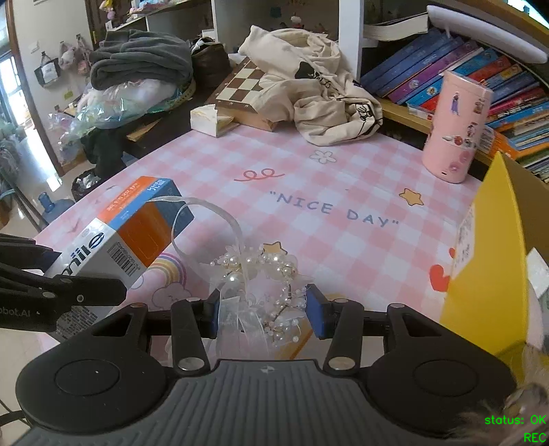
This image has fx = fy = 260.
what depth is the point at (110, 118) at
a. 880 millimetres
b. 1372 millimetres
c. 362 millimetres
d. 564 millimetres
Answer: c.
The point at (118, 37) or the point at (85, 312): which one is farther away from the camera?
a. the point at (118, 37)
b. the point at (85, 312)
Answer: a.
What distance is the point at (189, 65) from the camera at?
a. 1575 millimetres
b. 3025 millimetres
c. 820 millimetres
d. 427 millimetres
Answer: d.
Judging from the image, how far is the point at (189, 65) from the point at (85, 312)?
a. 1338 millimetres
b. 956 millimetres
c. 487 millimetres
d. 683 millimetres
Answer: c.
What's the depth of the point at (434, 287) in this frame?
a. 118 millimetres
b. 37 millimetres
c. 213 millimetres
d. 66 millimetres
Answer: c.
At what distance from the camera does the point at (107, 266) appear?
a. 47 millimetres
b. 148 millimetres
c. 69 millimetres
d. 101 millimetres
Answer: b.
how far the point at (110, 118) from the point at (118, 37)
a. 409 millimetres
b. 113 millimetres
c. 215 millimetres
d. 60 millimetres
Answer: c.
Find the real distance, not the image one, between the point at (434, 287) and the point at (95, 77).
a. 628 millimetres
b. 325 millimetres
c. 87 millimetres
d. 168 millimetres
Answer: a.
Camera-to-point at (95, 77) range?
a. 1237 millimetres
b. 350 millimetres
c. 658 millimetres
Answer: b.
